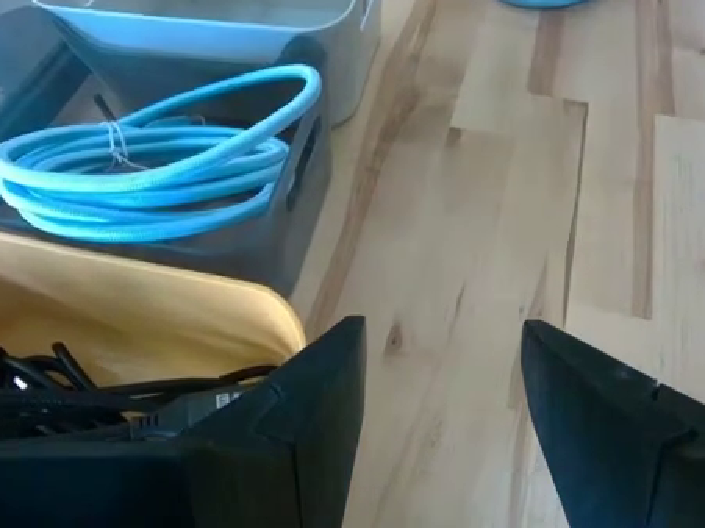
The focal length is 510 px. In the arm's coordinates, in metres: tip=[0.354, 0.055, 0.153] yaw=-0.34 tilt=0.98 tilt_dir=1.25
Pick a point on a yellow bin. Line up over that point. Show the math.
Yellow bin: at (152, 322)
Going straight down, the gripper lands at: (428, 486)
Offset right in the picture ≈ -0.125 m
Offset up in the picture ≈ 0.061 m
Picture right, in the arm's axes = (cos(yaw), sin(yaw)) = (cos(-0.34), sin(-0.34)) = (0.943, -0.333)
Picture up, in the arm's axes = (-sin(yaw), cos(yaw)) = (0.333, 0.943)
Move = offset right × picture right + offset up × picture up = -0.125 × (0.943, -0.333) + 0.061 × (0.333, 0.943) = (-0.098, 0.099) m
Target = tip + move = (0.354, 0.055) + (-0.098, 0.099) = (0.256, 0.154) m
Distance to move = √((-0.098)² + 0.099²) = 0.139 m
Lined up before the move (within 0.02 m)? 0.139 ≥ 0.02, so no
